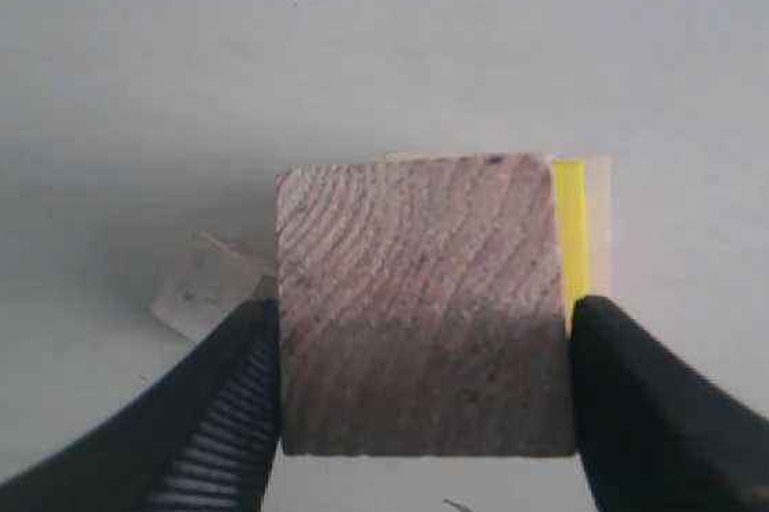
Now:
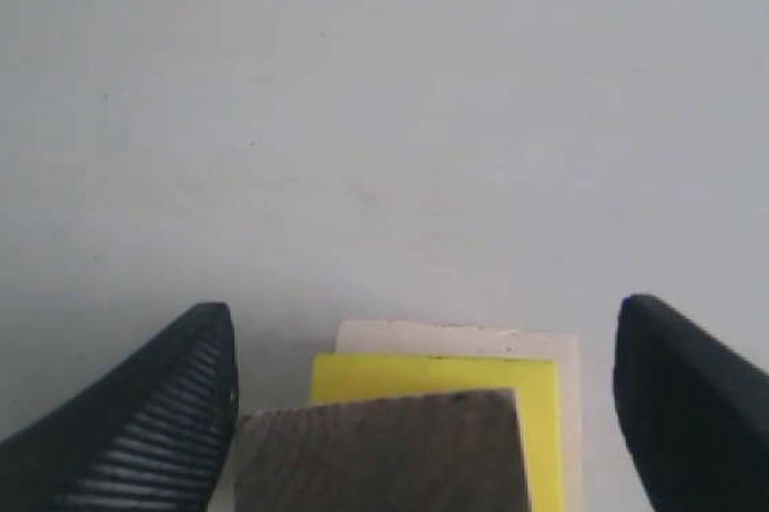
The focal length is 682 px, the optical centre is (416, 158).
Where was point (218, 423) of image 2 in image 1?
on the gripper
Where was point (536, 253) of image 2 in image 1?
[579, 91]
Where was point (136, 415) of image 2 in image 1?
on the gripper
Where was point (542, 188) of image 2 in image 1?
[588, 25]
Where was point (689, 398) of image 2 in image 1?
on the gripper
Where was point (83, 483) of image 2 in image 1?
on the gripper
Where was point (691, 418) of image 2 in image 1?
on the gripper
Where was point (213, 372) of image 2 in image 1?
on the gripper
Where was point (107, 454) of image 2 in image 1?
on the gripper
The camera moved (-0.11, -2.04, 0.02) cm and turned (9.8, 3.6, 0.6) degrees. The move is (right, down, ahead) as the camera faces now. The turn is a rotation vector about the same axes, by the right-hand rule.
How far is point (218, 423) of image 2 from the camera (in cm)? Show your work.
Match in image 1: it moves with the camera, so can't triangulate
Estimated depth ~ 11.0 cm
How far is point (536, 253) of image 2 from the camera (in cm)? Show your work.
Match in image 1: (579, 91)
Lens distortion: small
Corrected for the turn = (579, 91) rotated by (-9.8, -3.6, -0.6) degrees = (534, 207)
Disparity in y = 207 - 253 = -46 px
Pixels from centre = 207 - 158 = 49 px
Depth = (focal length * move down - pixels from centre * move ahead) / disparity = (682 * (-2.04) - 49 * 0.02) / (-46) = (-1391.28 - 0.98) / (-46) = -1392.26 / (-46) = 30.3 cm
